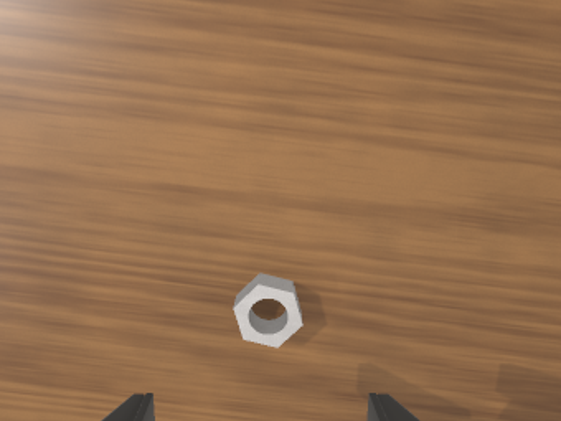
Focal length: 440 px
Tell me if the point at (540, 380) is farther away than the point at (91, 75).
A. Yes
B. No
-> A.
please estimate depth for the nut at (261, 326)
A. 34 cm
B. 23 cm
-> B.
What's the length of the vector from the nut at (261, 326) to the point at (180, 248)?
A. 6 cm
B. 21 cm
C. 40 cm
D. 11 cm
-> A.
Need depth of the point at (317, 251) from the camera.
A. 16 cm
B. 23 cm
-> B.
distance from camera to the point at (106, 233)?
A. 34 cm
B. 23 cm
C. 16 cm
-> B.
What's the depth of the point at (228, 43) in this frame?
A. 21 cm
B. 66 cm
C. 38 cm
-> A.
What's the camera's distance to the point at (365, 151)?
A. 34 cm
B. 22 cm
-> B.
